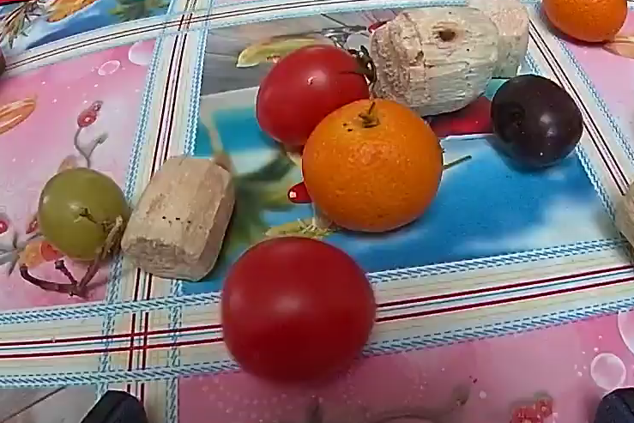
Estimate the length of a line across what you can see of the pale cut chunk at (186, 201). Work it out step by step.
Physical size ≈ 3.3 cm
Edges: (160, 277), (202, 158)
Size in pixels = √((202 − 160)² + (277 − 158)²) = 126 px
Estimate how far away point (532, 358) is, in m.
0.121
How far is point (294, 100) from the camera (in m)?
0.144
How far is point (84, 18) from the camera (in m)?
0.220
